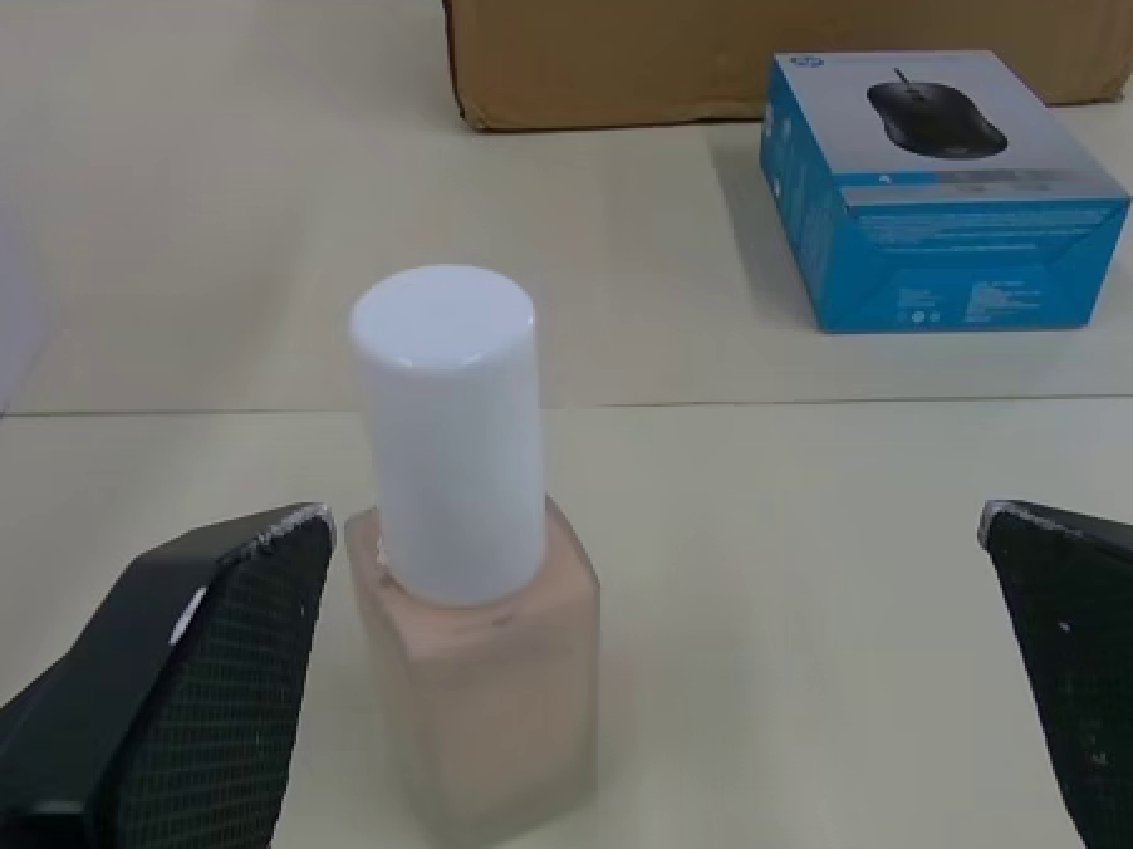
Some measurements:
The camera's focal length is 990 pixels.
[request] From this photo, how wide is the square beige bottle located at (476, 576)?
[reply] 1.3 in
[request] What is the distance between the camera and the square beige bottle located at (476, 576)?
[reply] 5.6 in
